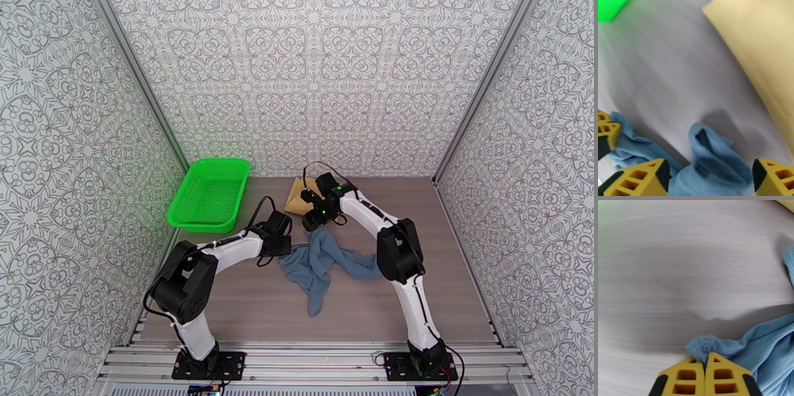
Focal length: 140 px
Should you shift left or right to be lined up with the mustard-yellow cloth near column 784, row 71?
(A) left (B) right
B
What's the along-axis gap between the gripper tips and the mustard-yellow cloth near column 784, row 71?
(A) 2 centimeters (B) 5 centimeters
B
